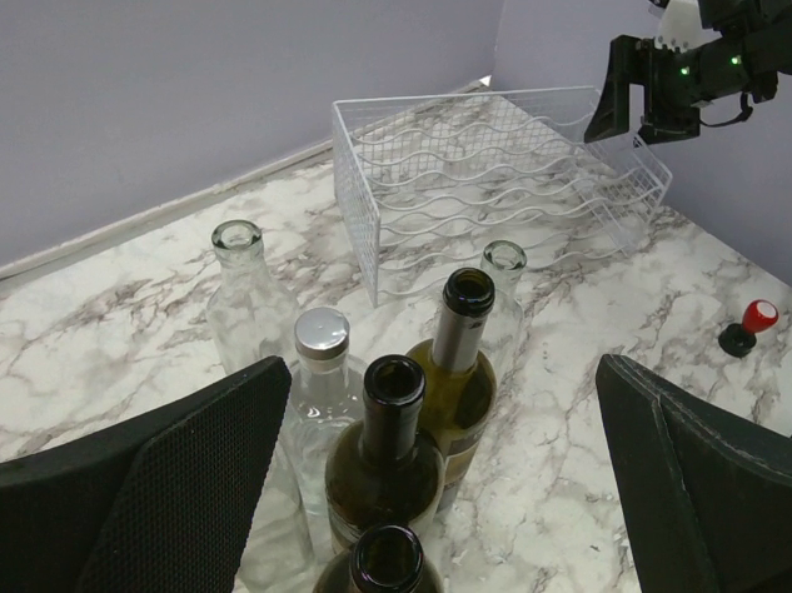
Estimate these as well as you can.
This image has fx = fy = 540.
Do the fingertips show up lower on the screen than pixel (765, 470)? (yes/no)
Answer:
No
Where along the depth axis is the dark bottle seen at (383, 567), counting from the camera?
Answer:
20 cm
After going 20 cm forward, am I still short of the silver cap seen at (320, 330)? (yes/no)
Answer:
No
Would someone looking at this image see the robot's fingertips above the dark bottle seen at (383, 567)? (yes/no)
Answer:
Yes
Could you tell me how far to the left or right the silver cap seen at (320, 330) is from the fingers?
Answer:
Left 8 cm
